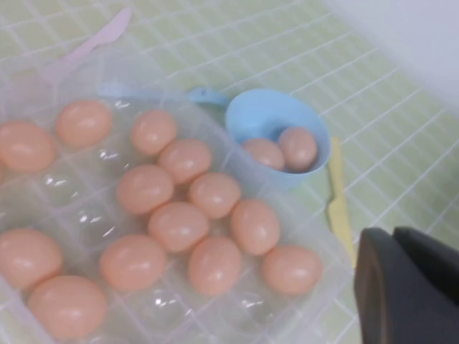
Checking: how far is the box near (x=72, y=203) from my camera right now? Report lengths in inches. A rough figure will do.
15 in
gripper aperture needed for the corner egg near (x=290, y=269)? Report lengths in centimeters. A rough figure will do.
5 cm
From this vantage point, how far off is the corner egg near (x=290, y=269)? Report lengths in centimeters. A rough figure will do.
38 cm
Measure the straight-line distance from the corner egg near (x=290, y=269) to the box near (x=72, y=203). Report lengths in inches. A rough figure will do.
8 in
